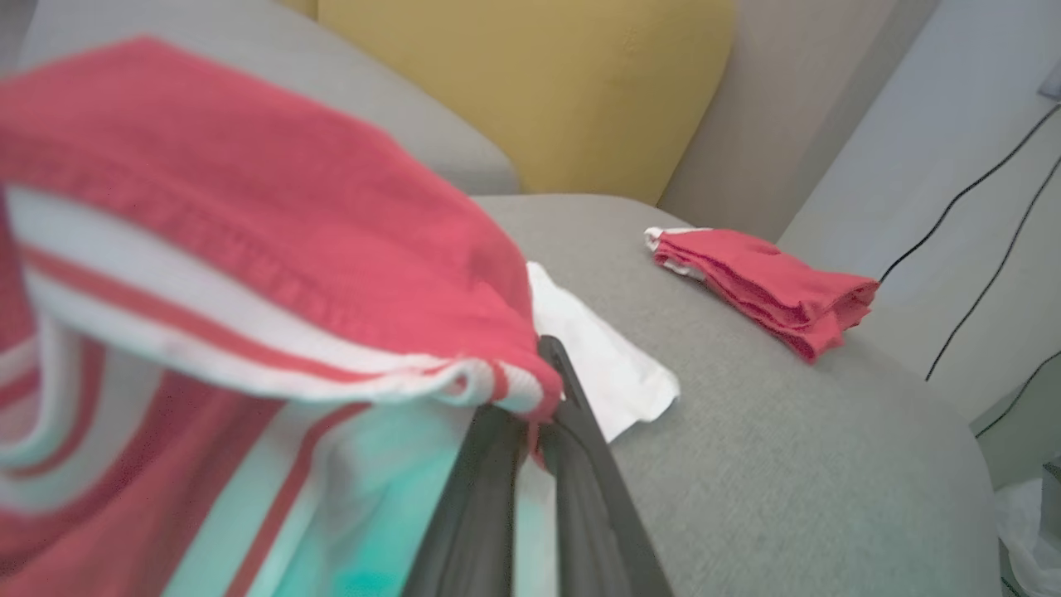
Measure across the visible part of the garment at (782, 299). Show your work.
Physical span ≈ 17.5 cm
Edges: (653, 254), (853, 325)
Span in the image = √((853 − 653)² + (325 − 254)²) = 212 px
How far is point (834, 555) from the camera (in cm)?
17.2
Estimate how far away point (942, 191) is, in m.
0.70
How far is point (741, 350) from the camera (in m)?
0.28
